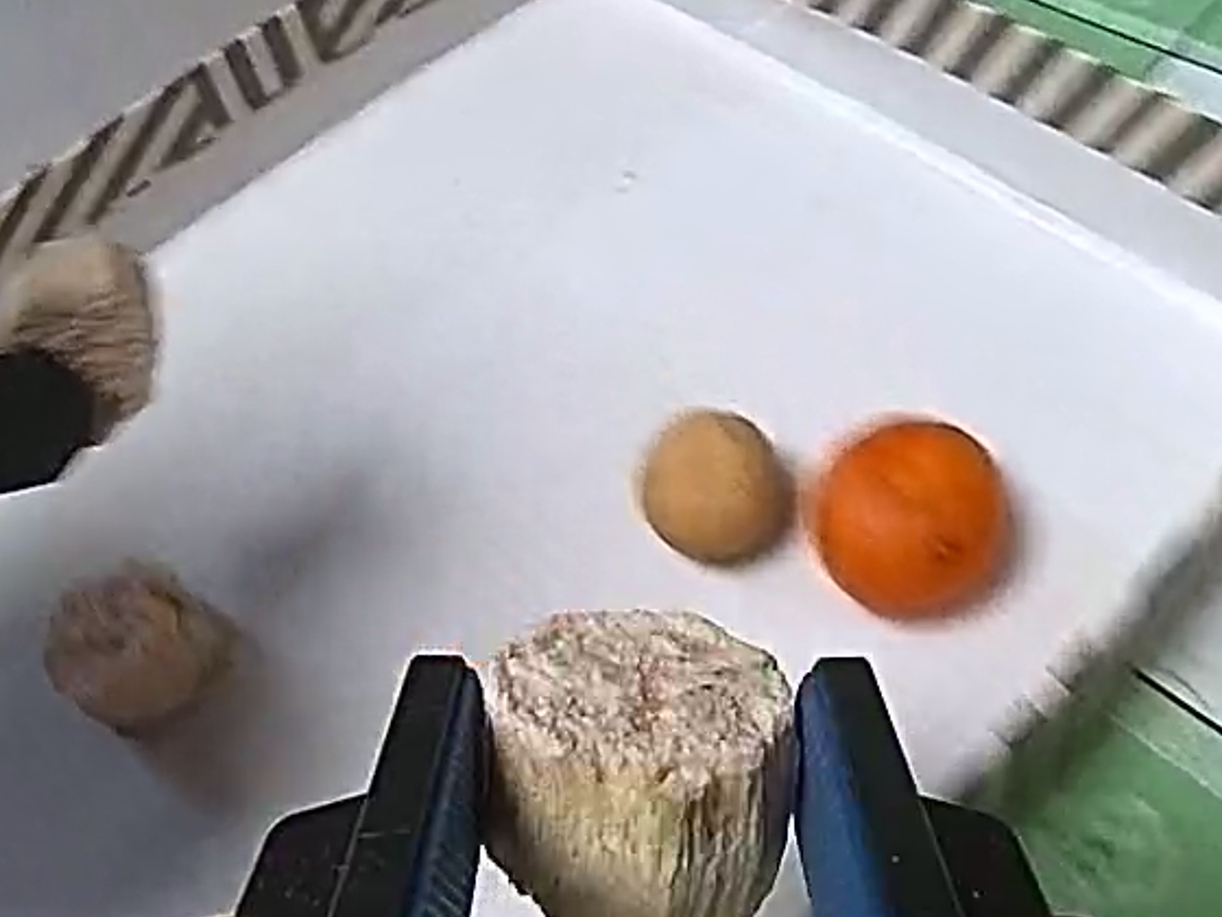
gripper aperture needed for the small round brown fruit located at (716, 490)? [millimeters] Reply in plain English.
My estimate is 25 mm.
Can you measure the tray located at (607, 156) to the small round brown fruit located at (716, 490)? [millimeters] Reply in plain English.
Just about 110 mm.
